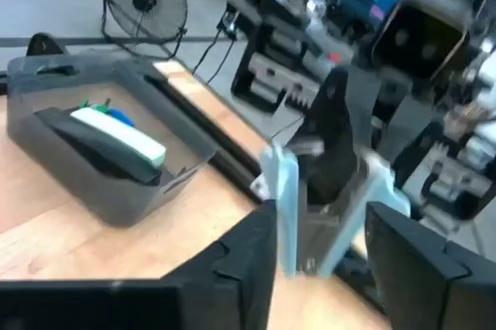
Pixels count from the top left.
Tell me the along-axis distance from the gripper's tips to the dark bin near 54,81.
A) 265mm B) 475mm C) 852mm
A
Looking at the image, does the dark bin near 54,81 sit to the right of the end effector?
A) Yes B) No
B
